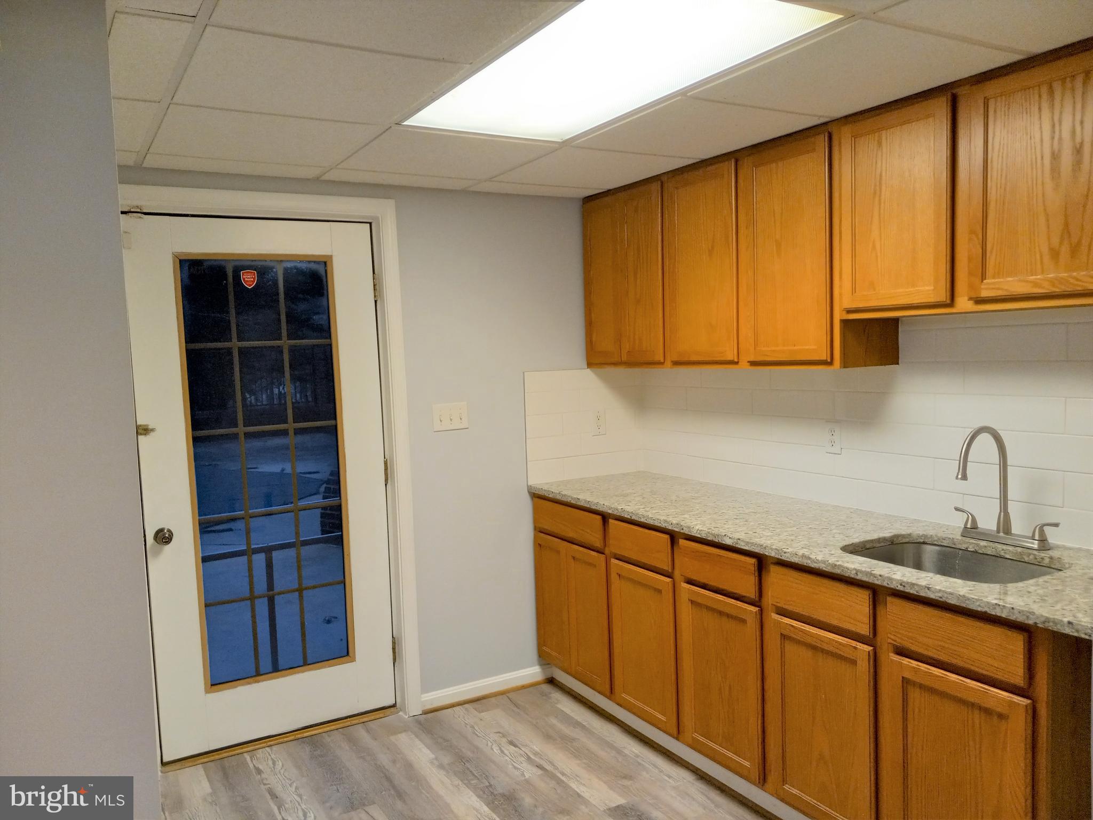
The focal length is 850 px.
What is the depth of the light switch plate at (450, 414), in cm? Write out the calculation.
Endpoints: (432, 416), (468, 416)
Real span ≈ 14.8 cm
Span in the image = 468 − 432 = 36 px
Distance from the camera = focal length × real span / span in the image = 850 × 14.8 / 36 = 349.4 cm
